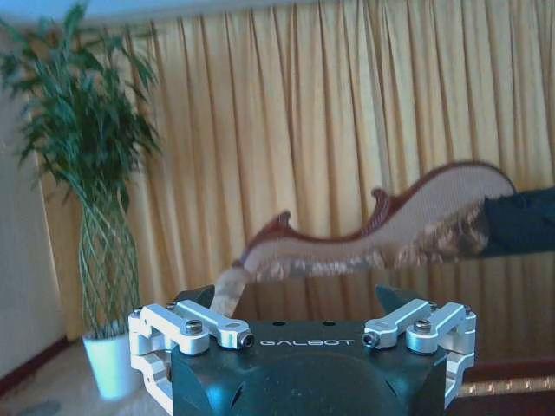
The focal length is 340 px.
[INFO] point (31, 174) camera depth: 2.40 m
[INFO] depth reading for point (229, 243): 2.59 m
[INFO] point (90, 39) depth: 2.13 m
[INFO] point (344, 165) depth from viewpoint: 2.52 m
[INFO] sensor-to-point (165, 56) distance: 2.49 m
